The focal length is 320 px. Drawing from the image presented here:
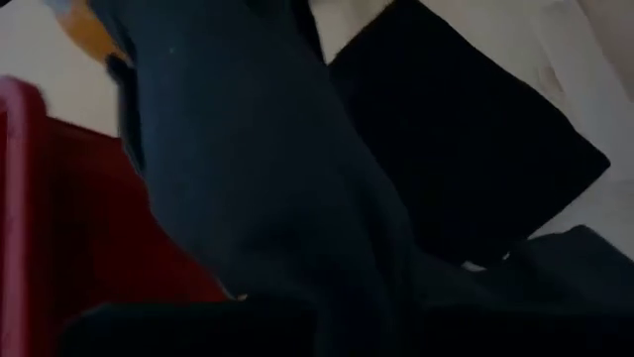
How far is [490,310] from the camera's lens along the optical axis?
3.7 centimetres

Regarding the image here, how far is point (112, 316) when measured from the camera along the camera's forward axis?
0.04m

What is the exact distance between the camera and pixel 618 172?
0.29 meters
